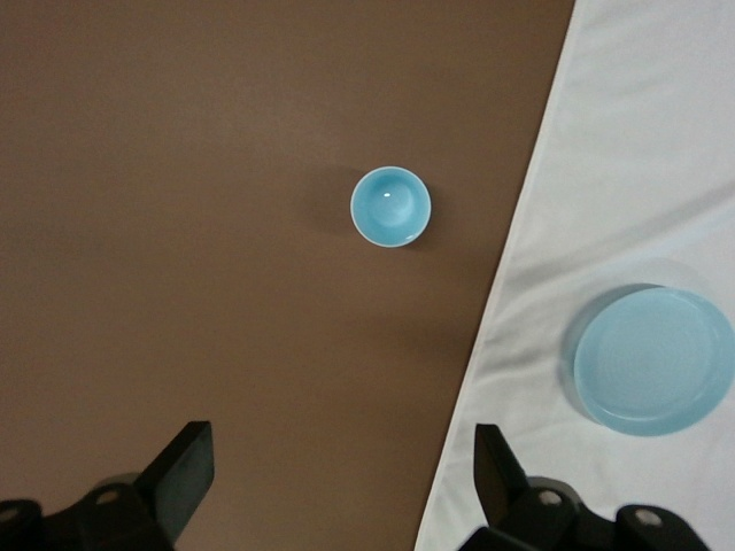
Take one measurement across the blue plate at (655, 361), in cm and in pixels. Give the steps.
Real size ≈ 18.1 cm
Opposite edges: (654, 288), (654, 434)
Apparent size = 434 − 288 = 146 px
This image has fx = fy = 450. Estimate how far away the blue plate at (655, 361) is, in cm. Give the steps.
Distance from the camera = focal length × real size ÷ apparent size = 450 × 18.1 ÷ 146 = 55.8 cm
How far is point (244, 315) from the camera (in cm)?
54.4
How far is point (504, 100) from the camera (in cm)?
48.4
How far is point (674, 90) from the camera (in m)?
0.472
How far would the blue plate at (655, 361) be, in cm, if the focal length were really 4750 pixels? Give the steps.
Distance from the camera = focal length × real size ÷ apparent size = 4750 × 18.1 ÷ 146 = 588.9 cm
